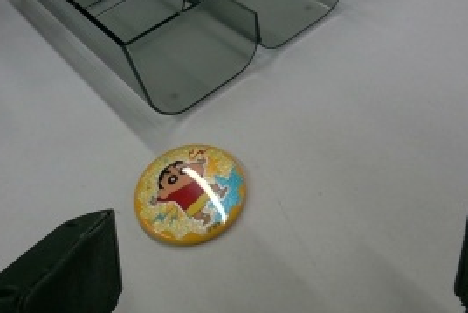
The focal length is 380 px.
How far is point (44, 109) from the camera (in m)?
0.19
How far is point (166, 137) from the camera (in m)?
0.17
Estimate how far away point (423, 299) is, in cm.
11.8
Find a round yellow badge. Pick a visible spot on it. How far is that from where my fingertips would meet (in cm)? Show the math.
Where the fingertips would meet: at (282, 221), depth ≈ 11.2 cm
Round yellow badge: at (189, 191), depth ≈ 14.4 cm
Ahead = object depth − fingertip depth = 14.4 − 11.2 = 3.2 cm
Right of the fingertips ≈ -3.3 cm
Down from the fingertips ≈ -0.9 cm
Straight-line distance = √(ahead² + right² + down²) = √(3.2² + (-3.3)² + (-0.9)²) = 4.7 cm
